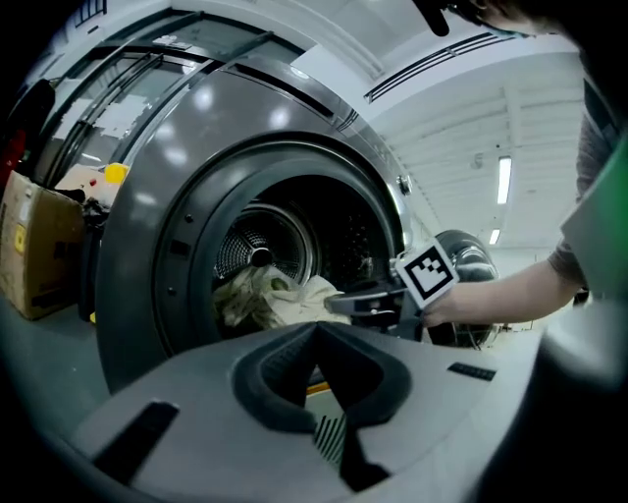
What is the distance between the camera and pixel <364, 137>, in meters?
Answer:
0.250 m
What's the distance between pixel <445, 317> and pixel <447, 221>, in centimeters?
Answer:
477.7 cm
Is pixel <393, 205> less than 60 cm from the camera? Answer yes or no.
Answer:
yes
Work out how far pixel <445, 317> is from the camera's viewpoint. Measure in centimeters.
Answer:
15.9 cm
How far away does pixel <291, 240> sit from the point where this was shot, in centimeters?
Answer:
70.0 cm
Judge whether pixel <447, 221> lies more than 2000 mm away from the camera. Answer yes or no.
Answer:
yes
